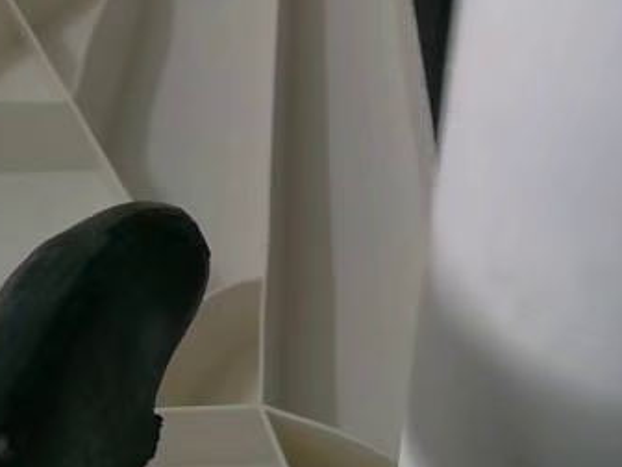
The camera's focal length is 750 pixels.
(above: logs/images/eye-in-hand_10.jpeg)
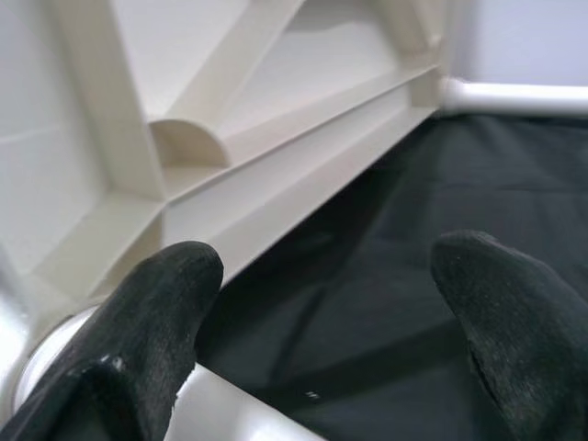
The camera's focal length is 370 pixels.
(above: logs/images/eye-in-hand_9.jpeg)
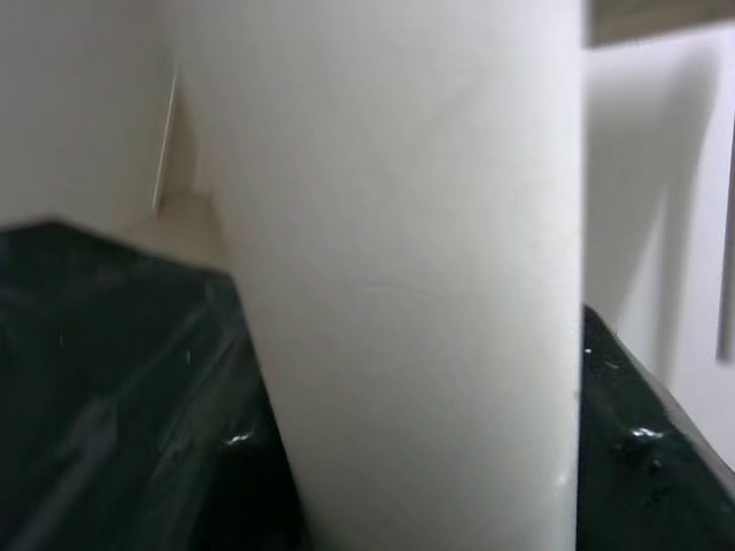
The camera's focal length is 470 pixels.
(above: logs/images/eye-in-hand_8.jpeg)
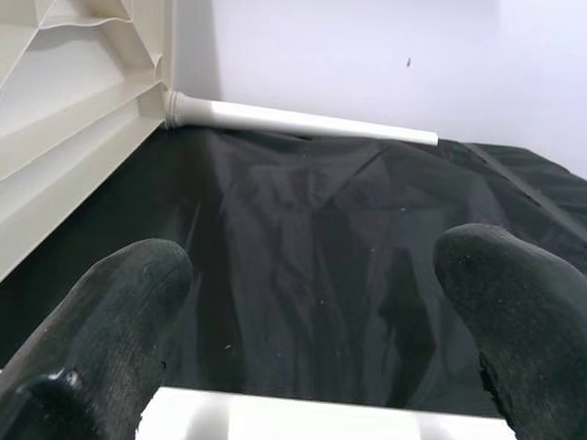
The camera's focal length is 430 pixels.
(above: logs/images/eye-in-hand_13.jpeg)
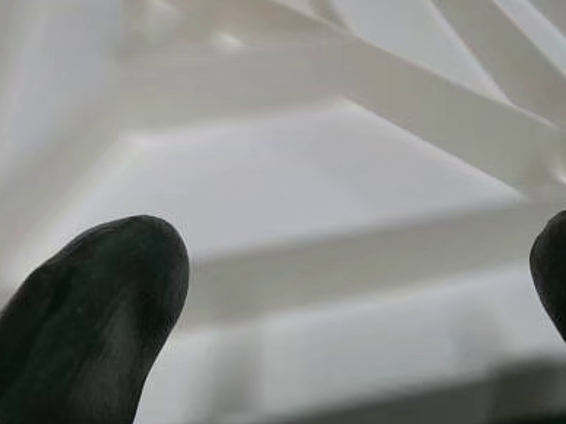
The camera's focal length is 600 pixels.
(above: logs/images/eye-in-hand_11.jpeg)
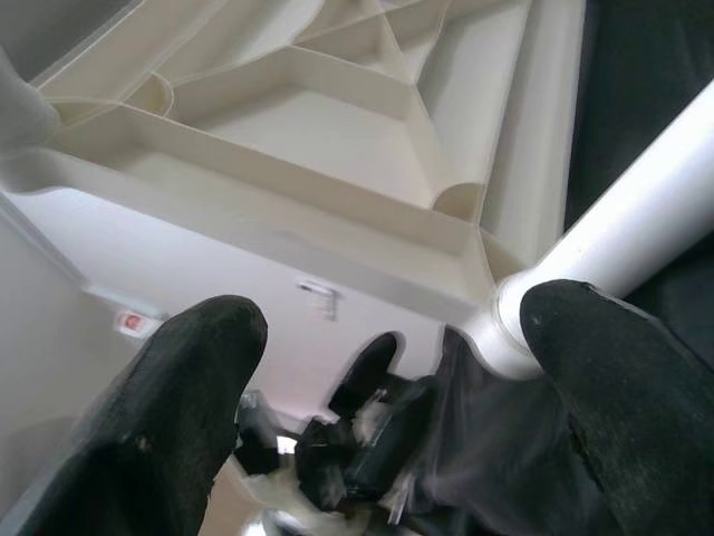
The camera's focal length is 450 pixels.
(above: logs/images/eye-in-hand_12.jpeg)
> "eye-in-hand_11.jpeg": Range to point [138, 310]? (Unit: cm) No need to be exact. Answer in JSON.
{"result_cm": 8}
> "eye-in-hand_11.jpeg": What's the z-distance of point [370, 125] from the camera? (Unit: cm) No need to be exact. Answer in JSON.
{"result_cm": 22}
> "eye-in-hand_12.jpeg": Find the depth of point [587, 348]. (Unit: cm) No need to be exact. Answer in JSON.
{"result_cm": 8}
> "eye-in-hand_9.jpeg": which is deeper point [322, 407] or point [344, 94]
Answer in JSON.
{"result": "point [344, 94]"}
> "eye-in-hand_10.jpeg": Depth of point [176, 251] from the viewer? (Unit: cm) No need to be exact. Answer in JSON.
{"result_cm": 9}
